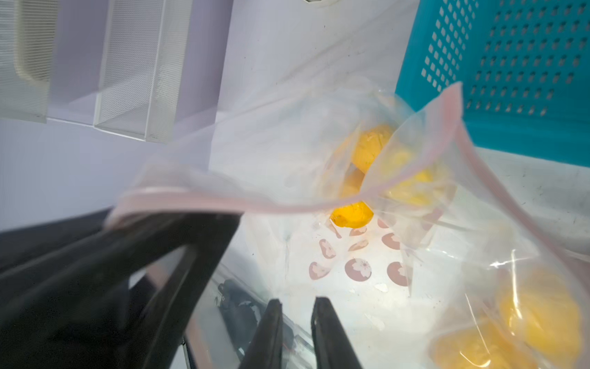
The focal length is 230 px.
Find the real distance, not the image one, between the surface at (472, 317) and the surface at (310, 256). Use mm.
Close to 226 mm.
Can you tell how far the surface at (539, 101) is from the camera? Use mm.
232 mm.
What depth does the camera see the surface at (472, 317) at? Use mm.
I'd estimate 243 mm.
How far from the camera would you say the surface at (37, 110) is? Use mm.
About 321 mm from the camera.
